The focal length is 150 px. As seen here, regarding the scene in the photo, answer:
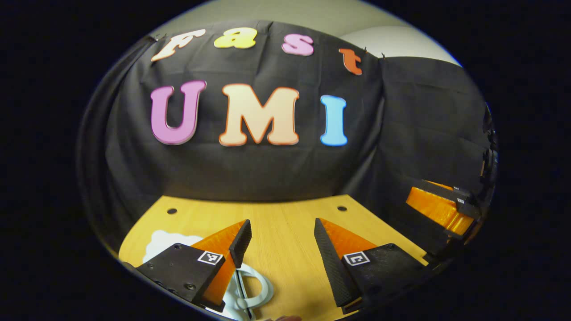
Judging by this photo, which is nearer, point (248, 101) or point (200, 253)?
point (200, 253)

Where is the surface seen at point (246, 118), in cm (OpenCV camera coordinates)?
(-15.7, -20.8, 55.5)

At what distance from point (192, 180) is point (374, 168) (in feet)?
3.528

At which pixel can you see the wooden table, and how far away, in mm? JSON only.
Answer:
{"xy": [285, 232], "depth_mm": 517}

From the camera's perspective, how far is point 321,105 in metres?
0.612

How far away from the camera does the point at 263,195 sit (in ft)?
2.361

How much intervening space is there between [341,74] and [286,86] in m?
0.339

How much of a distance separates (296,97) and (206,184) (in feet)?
2.069

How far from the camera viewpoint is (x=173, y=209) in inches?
20.36

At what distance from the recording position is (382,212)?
0.813 meters

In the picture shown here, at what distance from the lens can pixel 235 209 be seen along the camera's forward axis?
2.083ft

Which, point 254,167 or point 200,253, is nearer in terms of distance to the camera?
point 200,253

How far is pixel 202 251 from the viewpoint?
0.064 m

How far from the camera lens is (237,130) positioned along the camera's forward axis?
0.563 meters

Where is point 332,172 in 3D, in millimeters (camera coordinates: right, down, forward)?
(266, 64, 765)

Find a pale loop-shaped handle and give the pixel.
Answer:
(261, 290)

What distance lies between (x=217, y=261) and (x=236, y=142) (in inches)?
22.59

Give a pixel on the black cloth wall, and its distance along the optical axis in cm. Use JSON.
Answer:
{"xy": [267, 169], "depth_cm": 67.0}

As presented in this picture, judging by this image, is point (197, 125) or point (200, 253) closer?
point (200, 253)

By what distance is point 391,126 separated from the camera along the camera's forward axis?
75.8 centimetres
